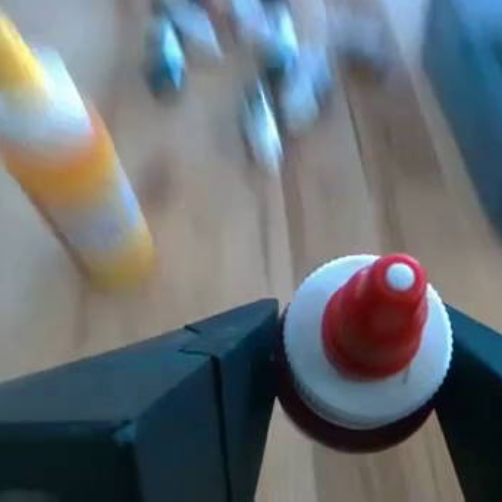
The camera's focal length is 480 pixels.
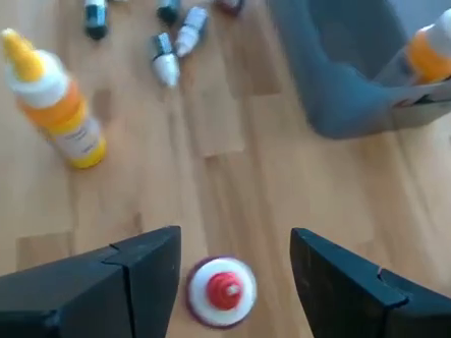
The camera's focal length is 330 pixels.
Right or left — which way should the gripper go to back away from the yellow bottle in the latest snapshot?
right
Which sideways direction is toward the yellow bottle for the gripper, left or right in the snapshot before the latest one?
left
